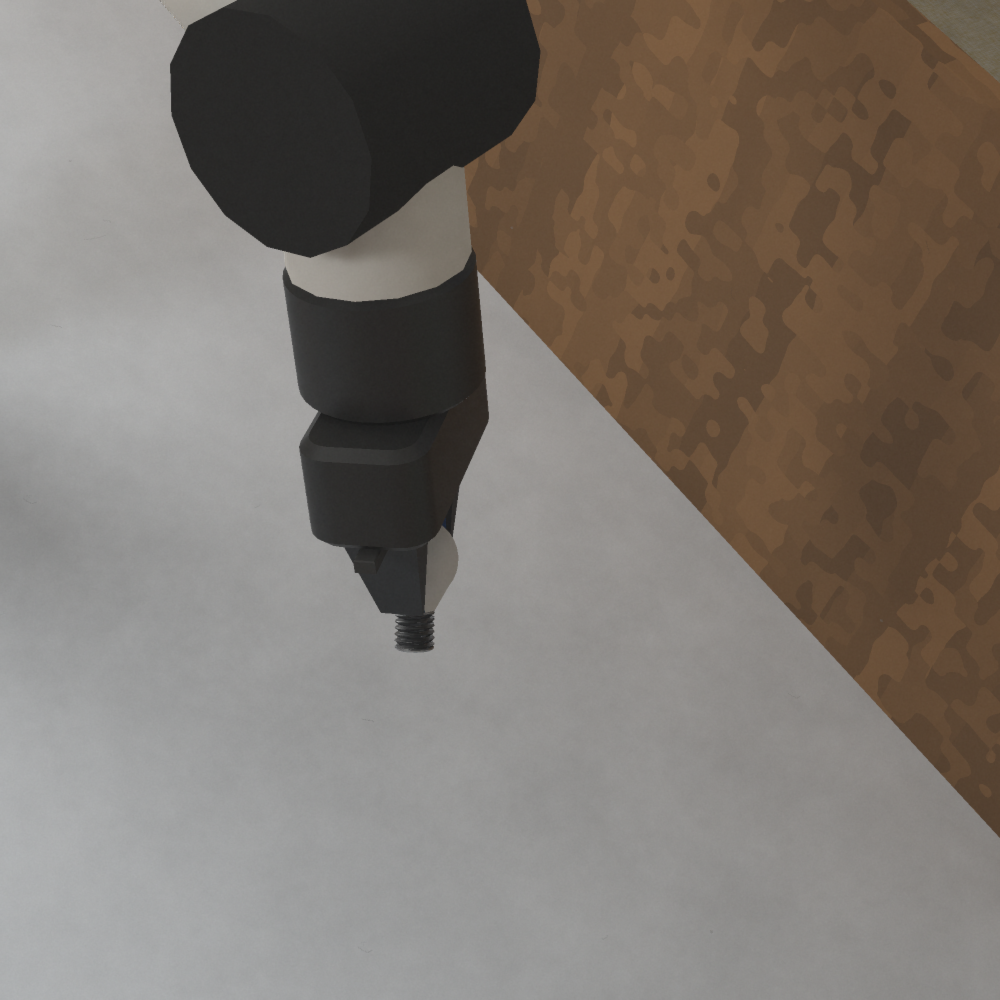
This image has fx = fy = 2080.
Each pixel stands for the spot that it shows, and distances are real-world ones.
* **distance from pixel 404,290 to pixel 118,36:** 69.5 cm
* **sensor-to-pixel 45,889 distance:** 96.8 cm
* **pixel 118,36 z distance from camera:** 137.4 cm
* **relative depth pixel 61,237 wrt pixel 274,178:** 51.6 cm
* **Euclidean distance pixel 477,474 to pixel 45,889:** 36.9 cm
* **pixel 477,474 observed depth:** 121.0 cm
* **camera-to-pixel 541,690 distance:** 112.1 cm
